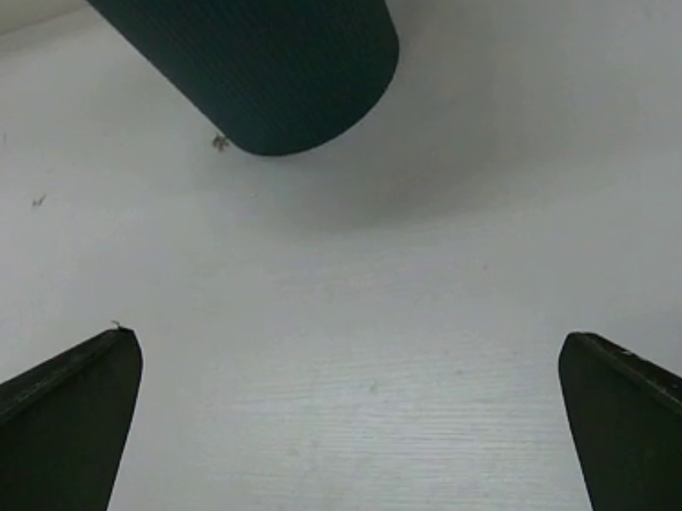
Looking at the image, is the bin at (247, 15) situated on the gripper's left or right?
left

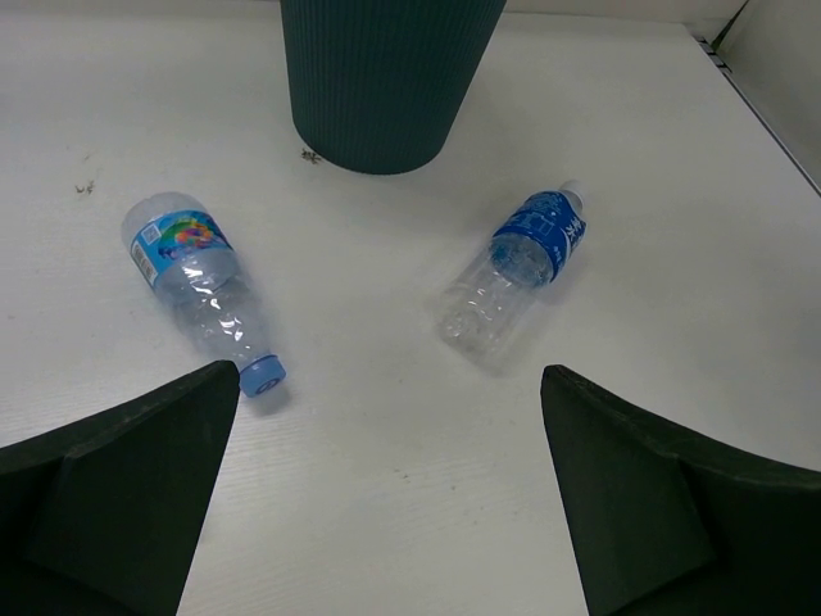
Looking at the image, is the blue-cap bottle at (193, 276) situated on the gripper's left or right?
left

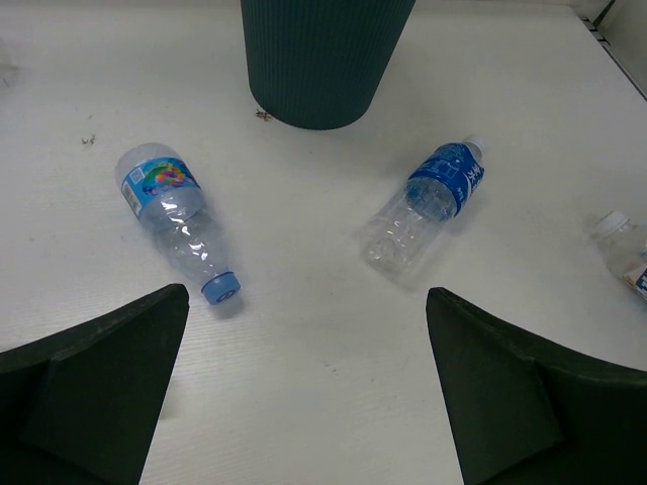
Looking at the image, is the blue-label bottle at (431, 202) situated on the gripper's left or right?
right

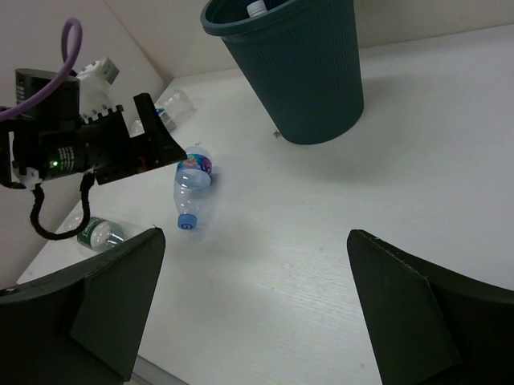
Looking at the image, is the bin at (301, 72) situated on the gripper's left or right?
right

